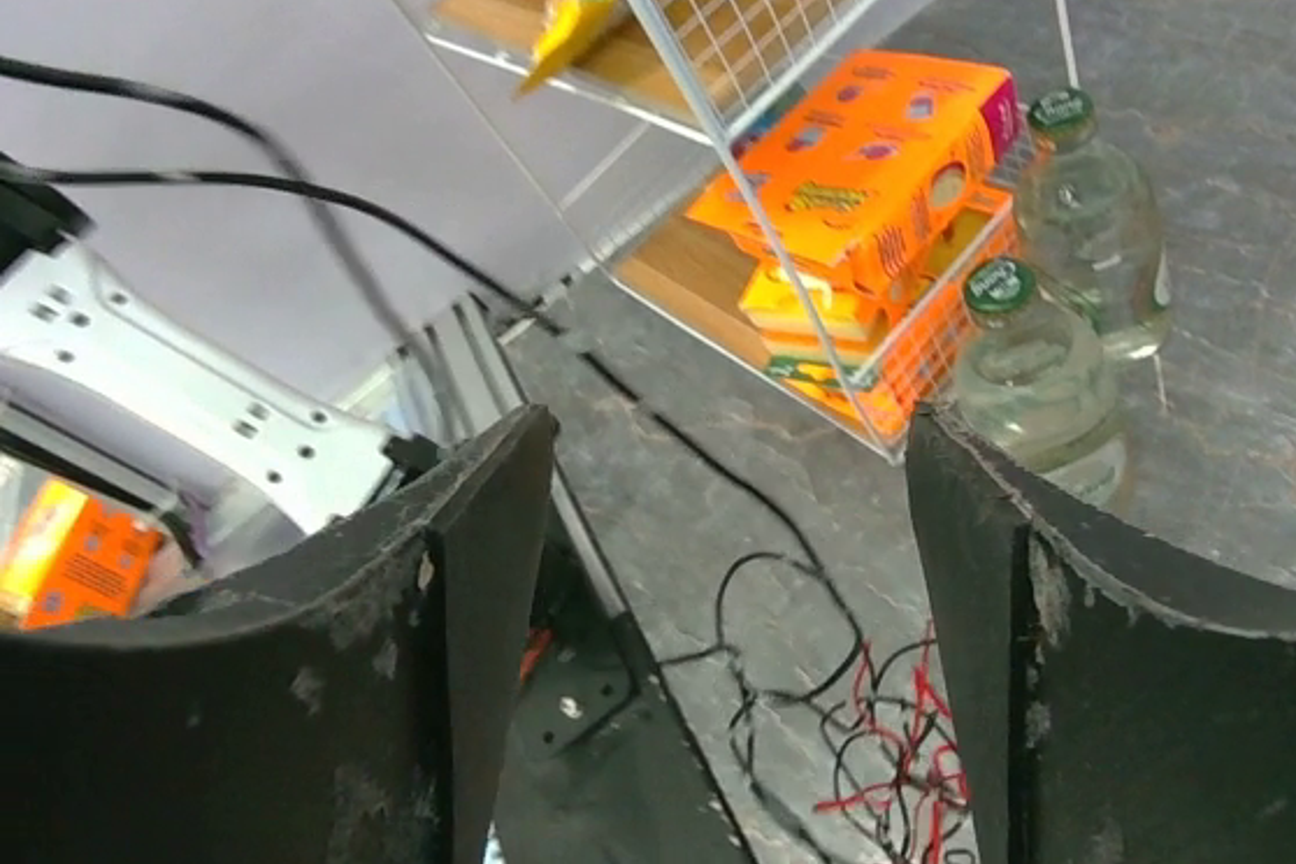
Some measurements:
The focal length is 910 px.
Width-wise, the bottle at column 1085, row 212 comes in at 6.2 cm.
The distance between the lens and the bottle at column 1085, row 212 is 39.9 cm.
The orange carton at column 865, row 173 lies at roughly 44.0 cm from the camera.
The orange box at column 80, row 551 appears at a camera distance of 69.2 cm.
